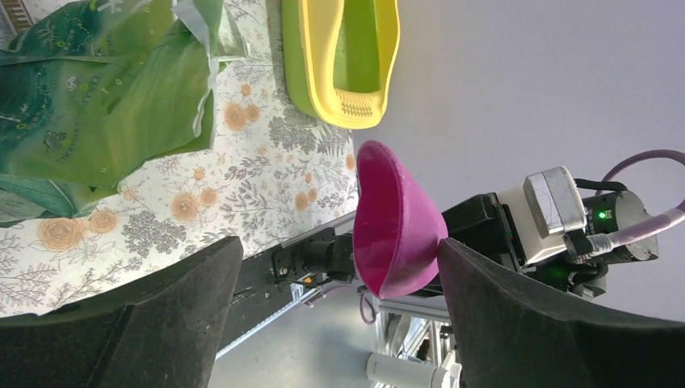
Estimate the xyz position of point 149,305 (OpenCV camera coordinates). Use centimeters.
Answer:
(-4.4, 2.5, 7.8)

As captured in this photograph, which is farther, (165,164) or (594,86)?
(594,86)

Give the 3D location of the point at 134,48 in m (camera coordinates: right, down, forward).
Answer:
(-0.152, -0.108, 0.249)

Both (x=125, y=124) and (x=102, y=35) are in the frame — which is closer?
(x=125, y=124)

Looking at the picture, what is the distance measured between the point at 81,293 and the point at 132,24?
0.997 feet

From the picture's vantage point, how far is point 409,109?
87.2 centimetres

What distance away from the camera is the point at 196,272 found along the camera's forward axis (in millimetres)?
103

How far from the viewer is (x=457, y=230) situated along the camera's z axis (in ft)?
0.936

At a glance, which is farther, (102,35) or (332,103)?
(332,103)

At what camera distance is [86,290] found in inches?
15.28

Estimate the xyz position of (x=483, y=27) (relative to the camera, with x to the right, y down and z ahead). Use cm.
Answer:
(30.3, -37.2, 75.0)

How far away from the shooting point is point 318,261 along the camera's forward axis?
665mm

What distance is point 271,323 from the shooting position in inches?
24.73

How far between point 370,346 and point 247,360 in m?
0.458

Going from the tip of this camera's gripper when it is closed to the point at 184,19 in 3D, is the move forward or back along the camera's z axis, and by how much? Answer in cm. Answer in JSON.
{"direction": "forward", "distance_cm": 4.2}

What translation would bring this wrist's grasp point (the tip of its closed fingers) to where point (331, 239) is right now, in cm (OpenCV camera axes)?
(-2.6, 7.4, 62.6)

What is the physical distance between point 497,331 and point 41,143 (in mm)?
287

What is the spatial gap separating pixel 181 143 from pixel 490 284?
5.37 inches

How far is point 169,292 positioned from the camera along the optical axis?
0.284 ft

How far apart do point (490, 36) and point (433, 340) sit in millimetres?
935

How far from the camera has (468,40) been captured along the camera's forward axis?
77.0 centimetres

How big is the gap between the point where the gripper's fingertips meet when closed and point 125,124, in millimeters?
130

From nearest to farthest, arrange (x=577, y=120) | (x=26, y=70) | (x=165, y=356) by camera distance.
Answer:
1. (x=165, y=356)
2. (x=26, y=70)
3. (x=577, y=120)

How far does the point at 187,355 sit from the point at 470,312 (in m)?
0.085

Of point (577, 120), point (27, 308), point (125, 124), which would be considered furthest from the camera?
point (577, 120)

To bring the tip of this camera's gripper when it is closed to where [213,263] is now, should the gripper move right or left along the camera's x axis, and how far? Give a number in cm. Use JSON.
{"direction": "left", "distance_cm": 4.2}

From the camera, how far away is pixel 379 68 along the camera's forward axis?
80.8 cm
